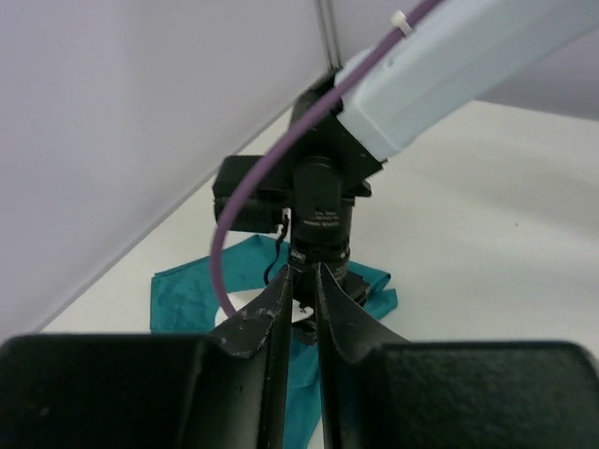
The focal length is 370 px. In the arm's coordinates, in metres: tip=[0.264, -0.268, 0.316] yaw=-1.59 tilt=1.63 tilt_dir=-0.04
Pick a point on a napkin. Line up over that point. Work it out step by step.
Napkin: pixel (187, 290)
Where the gripper would land: (380, 446)
Offset right in the image ~ -0.252 m
Offset up in the image ~ 0.215 m
Image right, in the arm's axes = (cos(yaw), sin(yaw)) = (cos(-1.59), sin(-1.59)) = (-0.019, -1.000)
Image up, in the arm's axes = (-sin(yaw), cos(yaw)) = (1.000, -0.019)
Move = offset right * image right + offset up * image up = -0.252 * (-0.019, -1.000) + 0.215 * (1.000, -0.019) = (0.220, 0.248) m
Target = tip + move = (0.264, -0.268) + (0.220, 0.248) = (0.484, -0.020) m
Length of the move = sqrt(0.220**2 + 0.248**2) = 0.332 m
Lined up already (within 0.02 m)? 0.332 >= 0.02, so no
